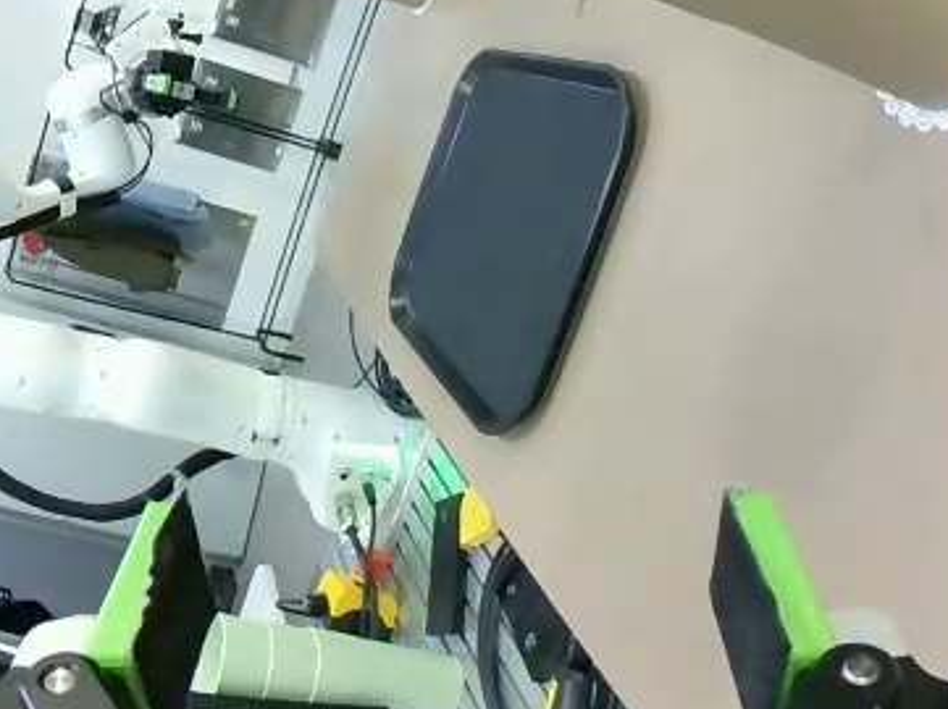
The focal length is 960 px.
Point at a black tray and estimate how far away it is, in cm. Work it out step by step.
Pixel: (516, 208)
Endpoints: (452, 396), (563, 62)
Apparent size = √((563 − 452)² + (396 − 62)²) = 352 px
Physical size ≈ 26.2 cm
Depth = focal length × physical size / apparent size = 960 × 26.2 / 352 = 71.5 cm
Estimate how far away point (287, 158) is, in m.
4.399
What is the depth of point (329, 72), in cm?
439.0
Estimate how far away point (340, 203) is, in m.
1.206
